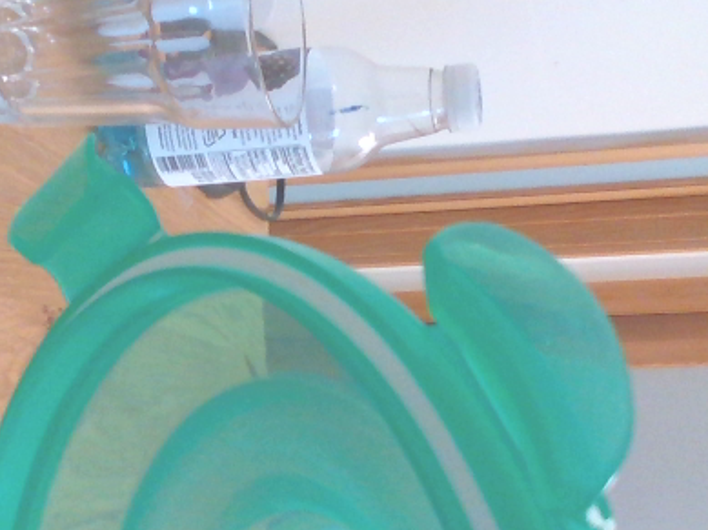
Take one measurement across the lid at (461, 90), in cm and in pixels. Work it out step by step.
True size ≈ 3.2 cm
Edges: (459, 64), (465, 129)
Size in pixels = √((465 - 459)² + (129 - 64)²) = 65 px
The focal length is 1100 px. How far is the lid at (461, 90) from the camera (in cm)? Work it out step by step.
Depth = focal length · true size / size in pixels = 1100 · 3.2 / 65 = 54.2 cm
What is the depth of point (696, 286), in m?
1.869
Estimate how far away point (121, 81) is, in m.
0.457
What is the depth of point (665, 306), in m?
1.876
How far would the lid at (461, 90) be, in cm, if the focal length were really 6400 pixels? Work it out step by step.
Depth = focal length · true size / size in pixels = 6400 · 3.2 / 65 = 315.1 cm
